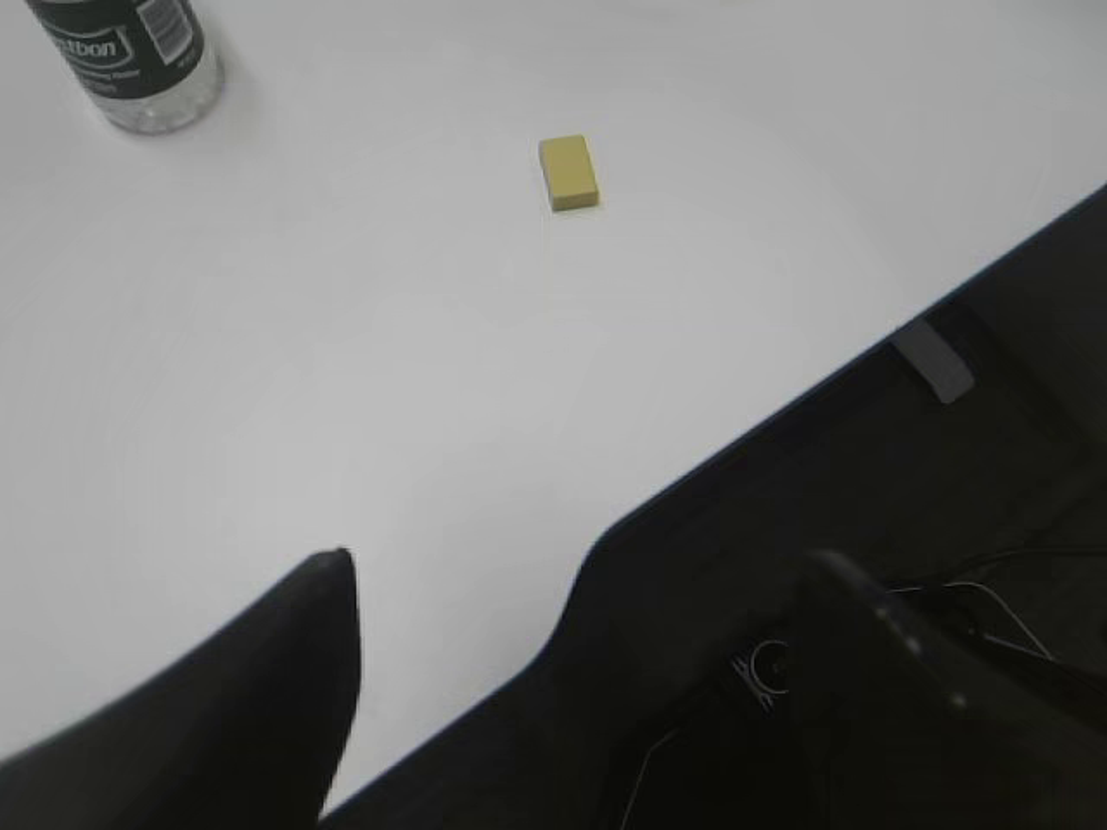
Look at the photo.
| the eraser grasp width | 23 mm |
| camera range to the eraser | 376 mm |
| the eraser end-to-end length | 34 mm |
